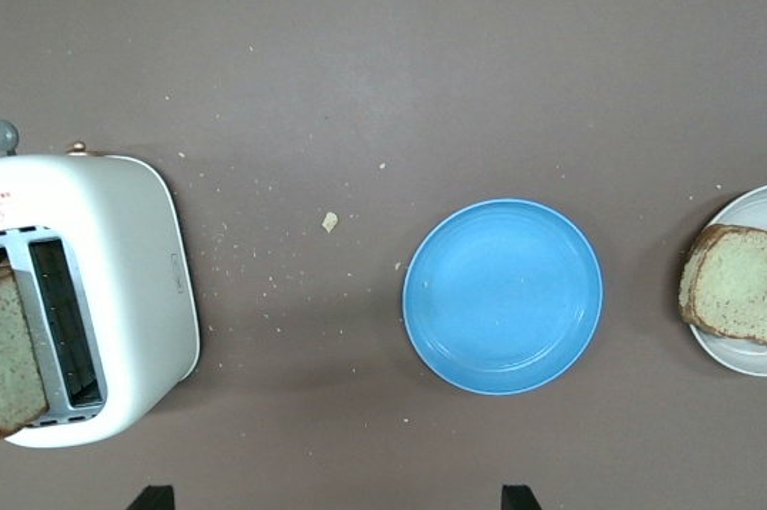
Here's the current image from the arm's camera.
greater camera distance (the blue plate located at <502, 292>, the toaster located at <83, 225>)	blue plate
